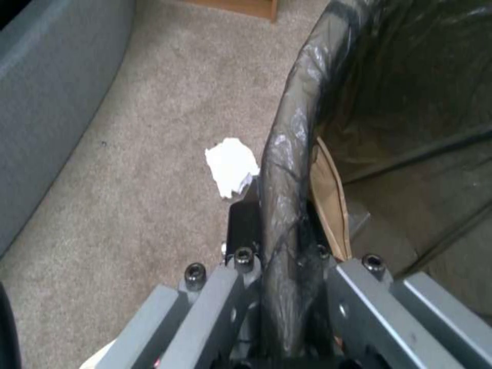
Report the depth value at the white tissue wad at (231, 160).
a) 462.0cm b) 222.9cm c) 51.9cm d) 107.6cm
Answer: c)
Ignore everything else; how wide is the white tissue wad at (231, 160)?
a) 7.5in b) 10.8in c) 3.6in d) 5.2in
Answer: c)
